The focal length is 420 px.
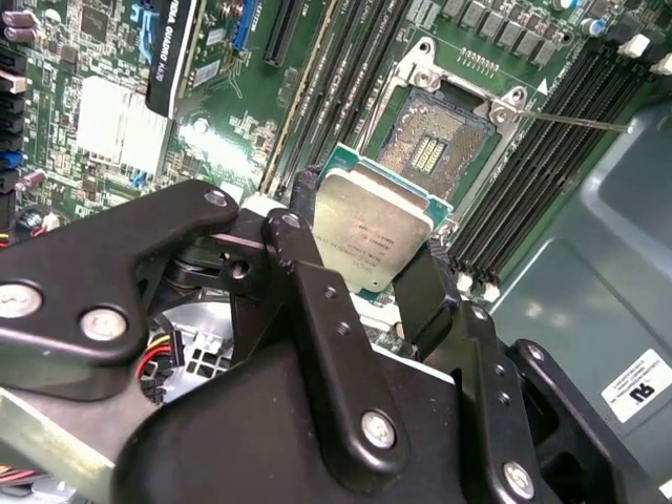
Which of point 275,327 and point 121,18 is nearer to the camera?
point 275,327

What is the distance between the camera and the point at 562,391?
0.103 meters

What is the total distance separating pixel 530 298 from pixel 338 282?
7.72 inches

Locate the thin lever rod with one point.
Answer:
(571, 121)

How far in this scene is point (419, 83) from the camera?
20.9 cm

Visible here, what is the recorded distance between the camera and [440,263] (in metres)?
0.145

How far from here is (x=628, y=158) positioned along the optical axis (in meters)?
0.220

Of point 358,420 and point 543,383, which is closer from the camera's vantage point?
point 358,420

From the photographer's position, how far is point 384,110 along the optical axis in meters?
0.221

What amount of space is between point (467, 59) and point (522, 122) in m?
0.047

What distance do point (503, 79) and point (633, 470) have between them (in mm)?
185

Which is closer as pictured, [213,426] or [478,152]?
[213,426]

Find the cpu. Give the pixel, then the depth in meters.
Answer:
(369, 223), 0.147 meters

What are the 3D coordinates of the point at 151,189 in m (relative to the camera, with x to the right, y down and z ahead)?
(-0.109, -0.035, 0.247)

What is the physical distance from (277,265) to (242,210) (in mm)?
29

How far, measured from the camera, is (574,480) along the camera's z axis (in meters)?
0.090

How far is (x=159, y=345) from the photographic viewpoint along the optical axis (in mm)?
259

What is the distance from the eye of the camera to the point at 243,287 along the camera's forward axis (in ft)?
0.359

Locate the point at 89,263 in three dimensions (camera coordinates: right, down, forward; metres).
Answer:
(-0.041, 0.002, 0.070)
